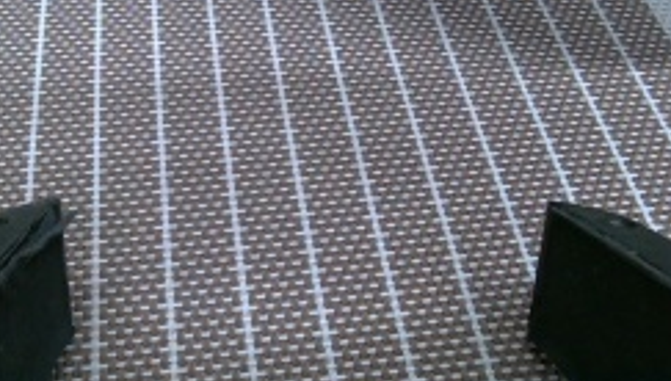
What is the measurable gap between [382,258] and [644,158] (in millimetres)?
58

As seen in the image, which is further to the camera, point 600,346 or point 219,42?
point 219,42

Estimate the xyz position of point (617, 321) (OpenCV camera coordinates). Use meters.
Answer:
(0.034, 0.016, 0.078)

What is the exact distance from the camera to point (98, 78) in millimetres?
122

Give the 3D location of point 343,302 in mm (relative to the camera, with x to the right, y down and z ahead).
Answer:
(1, 19, 104)

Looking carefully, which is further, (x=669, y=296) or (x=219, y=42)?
(x=219, y=42)

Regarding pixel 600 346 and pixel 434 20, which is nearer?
pixel 600 346

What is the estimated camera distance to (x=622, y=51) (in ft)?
0.467

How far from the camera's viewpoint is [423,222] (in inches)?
4.49

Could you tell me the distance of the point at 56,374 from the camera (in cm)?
9.1

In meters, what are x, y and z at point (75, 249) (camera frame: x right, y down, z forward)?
(-0.047, 0.011, 0.102)

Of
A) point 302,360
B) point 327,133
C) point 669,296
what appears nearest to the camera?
point 669,296

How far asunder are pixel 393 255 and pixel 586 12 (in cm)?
8.0

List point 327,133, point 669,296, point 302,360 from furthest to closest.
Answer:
point 327,133, point 302,360, point 669,296

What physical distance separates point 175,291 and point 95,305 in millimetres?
14

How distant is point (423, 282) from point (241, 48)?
0.208 feet

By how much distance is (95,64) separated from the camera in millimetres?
123

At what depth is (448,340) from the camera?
0.338ft

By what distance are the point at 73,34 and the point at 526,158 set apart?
99 millimetres

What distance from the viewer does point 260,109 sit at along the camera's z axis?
123 millimetres

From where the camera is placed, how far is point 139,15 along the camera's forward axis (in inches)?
5.20

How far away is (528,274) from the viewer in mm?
111

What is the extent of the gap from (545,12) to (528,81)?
0.022 metres
